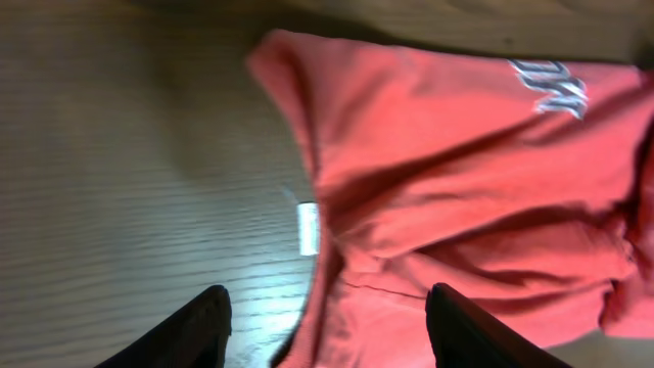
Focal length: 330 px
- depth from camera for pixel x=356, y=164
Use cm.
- 19.4 centimeters from the camera.
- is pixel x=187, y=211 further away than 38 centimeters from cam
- No.
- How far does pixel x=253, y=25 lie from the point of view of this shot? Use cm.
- I'd estimate 17.1 centimeters.
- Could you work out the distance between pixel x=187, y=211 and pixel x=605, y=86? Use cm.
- They're about 29.5 centimeters apart.
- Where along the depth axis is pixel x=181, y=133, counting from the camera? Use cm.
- It's roughly 17.0 centimeters from the lens.
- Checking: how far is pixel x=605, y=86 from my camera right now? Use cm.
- 23.7 centimeters, roughly.
